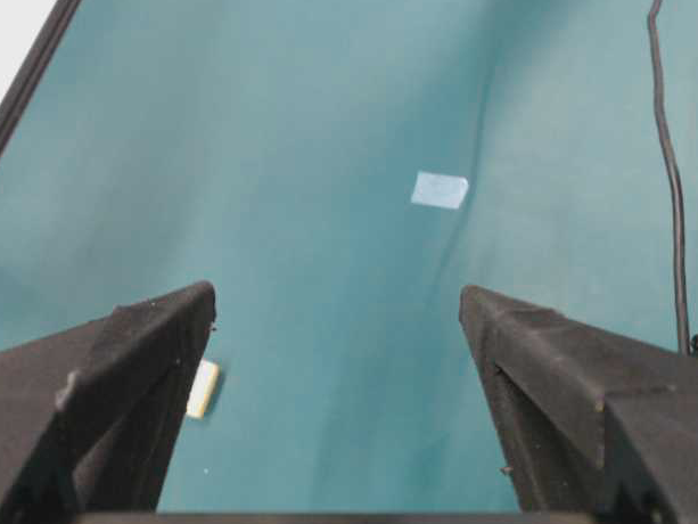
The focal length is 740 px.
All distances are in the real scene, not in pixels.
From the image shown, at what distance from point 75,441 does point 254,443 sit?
24.7 cm

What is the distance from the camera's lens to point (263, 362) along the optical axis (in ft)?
1.129

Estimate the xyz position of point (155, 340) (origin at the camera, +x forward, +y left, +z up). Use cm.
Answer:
(12.0, 3.1, -1.3)

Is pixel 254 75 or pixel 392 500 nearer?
pixel 392 500

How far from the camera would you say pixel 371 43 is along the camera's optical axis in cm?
40.6

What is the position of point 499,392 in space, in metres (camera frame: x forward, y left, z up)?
(0.133, -0.027, -0.023)

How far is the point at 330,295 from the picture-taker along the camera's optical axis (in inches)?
14.09

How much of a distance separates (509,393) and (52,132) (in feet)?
1.017

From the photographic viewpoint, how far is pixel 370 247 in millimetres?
368

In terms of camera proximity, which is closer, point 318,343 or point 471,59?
point 318,343

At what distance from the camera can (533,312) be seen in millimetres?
127

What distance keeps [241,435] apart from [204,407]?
0.070 feet

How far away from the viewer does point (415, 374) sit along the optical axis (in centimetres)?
35.0

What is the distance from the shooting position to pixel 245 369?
1.123 ft

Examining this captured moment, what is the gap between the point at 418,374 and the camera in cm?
35.0

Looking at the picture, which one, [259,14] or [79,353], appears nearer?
[79,353]

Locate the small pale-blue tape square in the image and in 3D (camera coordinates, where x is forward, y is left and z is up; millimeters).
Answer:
(440, 191), at (381, -47, 36)

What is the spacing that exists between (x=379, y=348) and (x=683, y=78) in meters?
0.236
